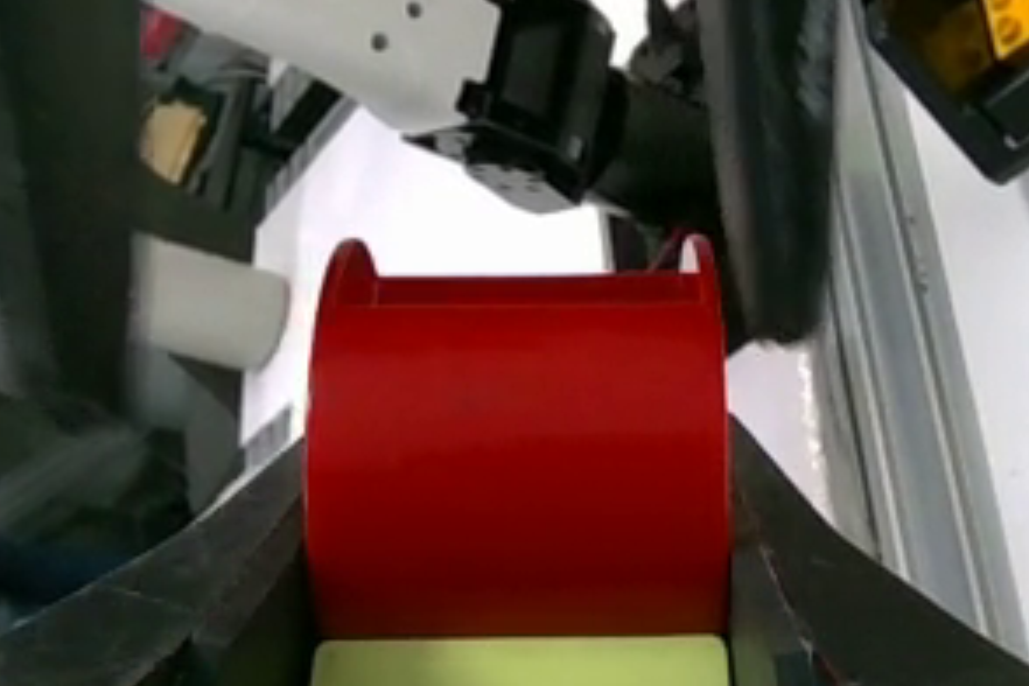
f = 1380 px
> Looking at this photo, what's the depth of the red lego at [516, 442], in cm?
10.5
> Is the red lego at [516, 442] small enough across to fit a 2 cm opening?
No.
